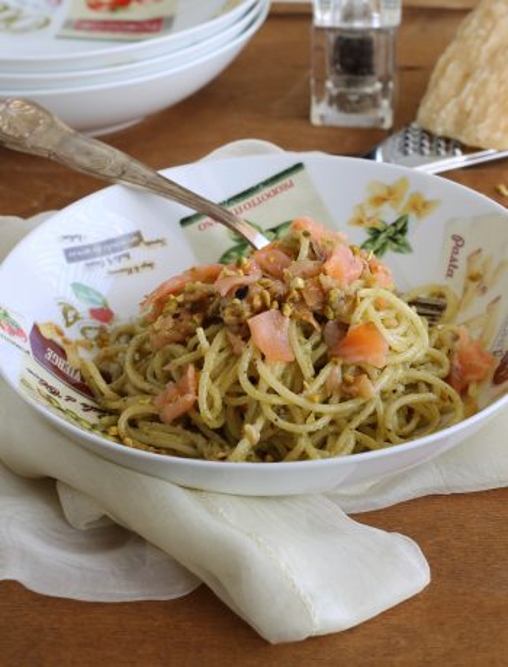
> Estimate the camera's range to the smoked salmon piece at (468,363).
About 70.2 cm from the camera.
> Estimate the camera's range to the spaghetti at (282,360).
About 67.7 cm from the camera.
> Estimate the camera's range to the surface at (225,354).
About 68.7 cm from the camera.
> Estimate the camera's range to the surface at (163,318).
About 70.2 cm from the camera.
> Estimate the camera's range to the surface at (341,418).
About 67.9 cm from the camera.
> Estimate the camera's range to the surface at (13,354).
About 68.5 cm from the camera.
